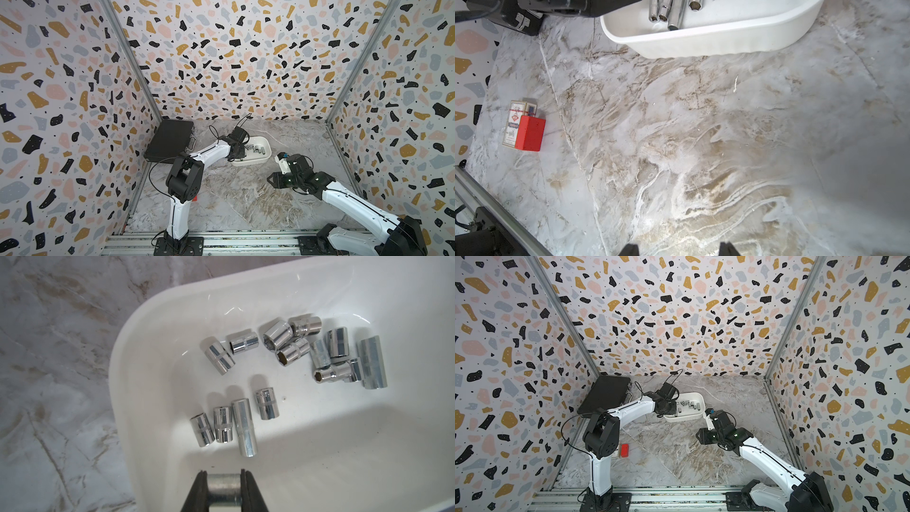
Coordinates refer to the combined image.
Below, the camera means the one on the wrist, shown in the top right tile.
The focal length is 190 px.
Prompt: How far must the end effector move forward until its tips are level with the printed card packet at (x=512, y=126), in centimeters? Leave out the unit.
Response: 29.4

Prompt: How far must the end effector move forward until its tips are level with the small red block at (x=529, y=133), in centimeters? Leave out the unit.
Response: 26.0

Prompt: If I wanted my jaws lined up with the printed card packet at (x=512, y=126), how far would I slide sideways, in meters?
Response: 0.334 left

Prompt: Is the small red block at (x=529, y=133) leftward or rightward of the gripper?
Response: left

